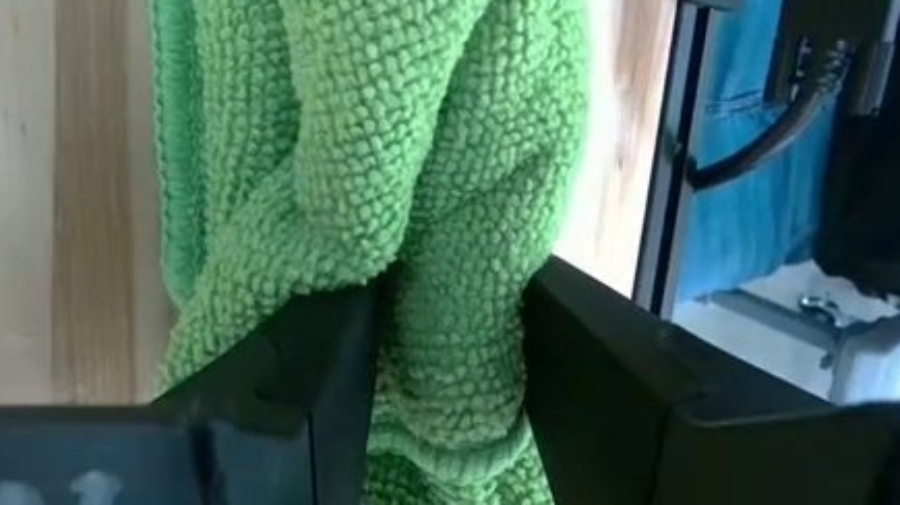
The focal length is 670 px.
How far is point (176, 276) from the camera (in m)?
0.096
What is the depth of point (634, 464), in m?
0.063
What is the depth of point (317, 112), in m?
0.083
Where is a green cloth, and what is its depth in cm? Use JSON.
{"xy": [369, 3], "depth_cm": 8.0}
